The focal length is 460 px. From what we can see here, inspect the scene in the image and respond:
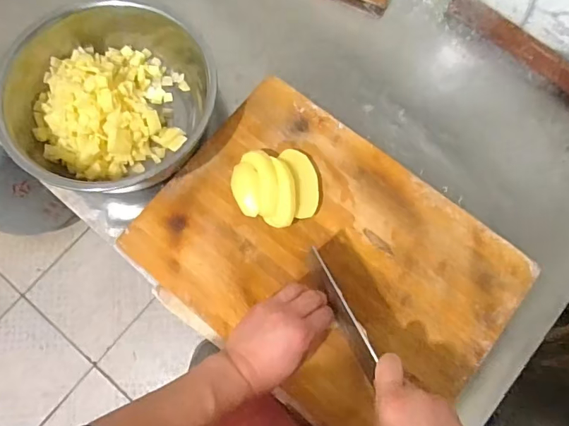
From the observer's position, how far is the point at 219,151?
2.003ft

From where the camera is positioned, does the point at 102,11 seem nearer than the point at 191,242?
No

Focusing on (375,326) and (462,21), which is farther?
(462,21)

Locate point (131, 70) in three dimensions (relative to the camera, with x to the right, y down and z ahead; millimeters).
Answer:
(-215, -200, 649)

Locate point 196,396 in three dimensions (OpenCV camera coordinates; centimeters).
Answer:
(-7.8, 16.3, 40.9)

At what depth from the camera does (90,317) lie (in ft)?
4.43

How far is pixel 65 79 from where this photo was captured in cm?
60.8

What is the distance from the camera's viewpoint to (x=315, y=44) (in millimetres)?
670

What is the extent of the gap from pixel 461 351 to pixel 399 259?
128 millimetres

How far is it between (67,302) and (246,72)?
1013 mm

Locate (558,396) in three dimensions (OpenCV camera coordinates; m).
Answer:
(0.392, 0.262, 0.658)

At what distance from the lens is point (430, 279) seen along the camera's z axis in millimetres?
565

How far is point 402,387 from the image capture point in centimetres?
42.9

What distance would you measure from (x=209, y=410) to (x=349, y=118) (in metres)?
0.41

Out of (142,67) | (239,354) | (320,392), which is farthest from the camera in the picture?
(142,67)

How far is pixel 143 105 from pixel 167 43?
0.334 ft

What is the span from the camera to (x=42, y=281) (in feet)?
4.53

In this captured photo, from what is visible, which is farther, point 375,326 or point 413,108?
point 413,108

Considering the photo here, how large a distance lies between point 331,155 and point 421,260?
0.18m

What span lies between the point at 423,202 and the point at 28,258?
48.75 inches

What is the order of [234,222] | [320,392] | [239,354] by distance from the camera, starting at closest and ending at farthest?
[239,354] → [320,392] → [234,222]

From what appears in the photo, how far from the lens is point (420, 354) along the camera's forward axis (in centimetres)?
54.2

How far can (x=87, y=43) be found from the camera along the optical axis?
64.3 centimetres
